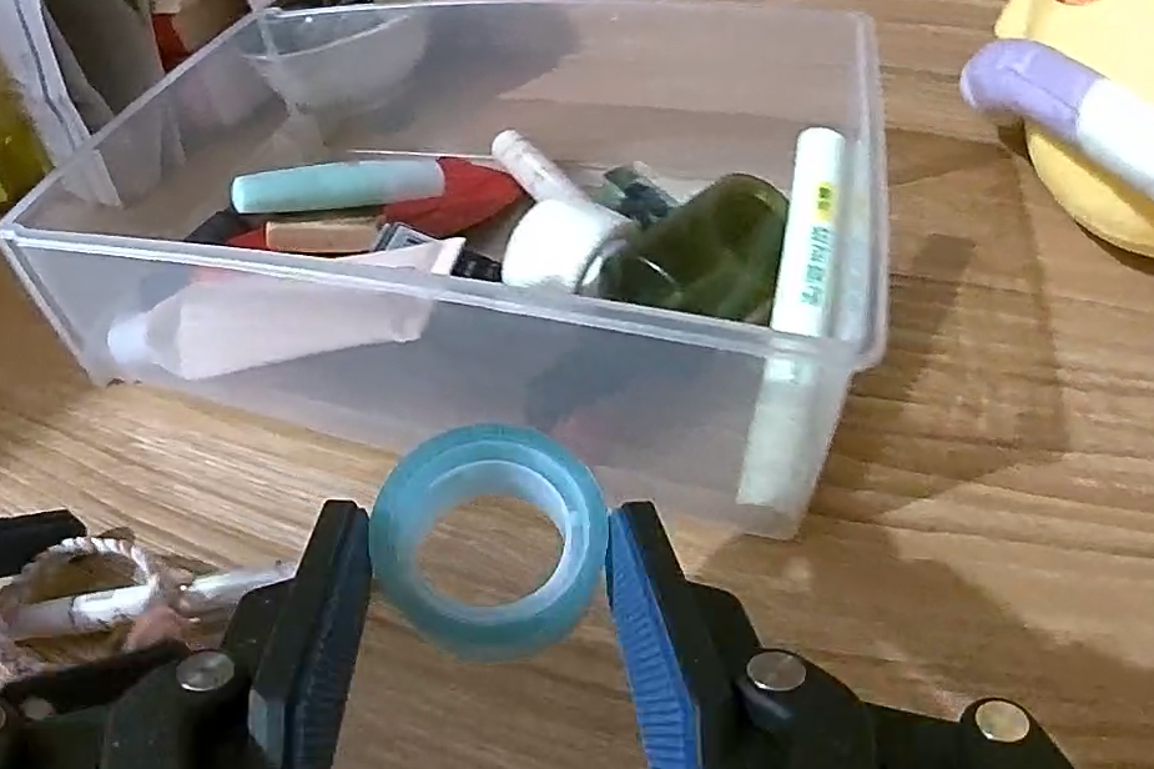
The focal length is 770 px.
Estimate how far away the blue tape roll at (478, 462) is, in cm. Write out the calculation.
Actual span ≈ 3.9 cm
Edge pixels: (489, 425), (489, 659)
Apparent span = 659 - 425 = 234 px
Distance = focal length * actual span / apparent span = 770 * 3.9 / 234 = 12.8 cm
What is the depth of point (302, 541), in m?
0.208
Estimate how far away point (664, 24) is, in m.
0.250
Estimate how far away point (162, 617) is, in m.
0.181
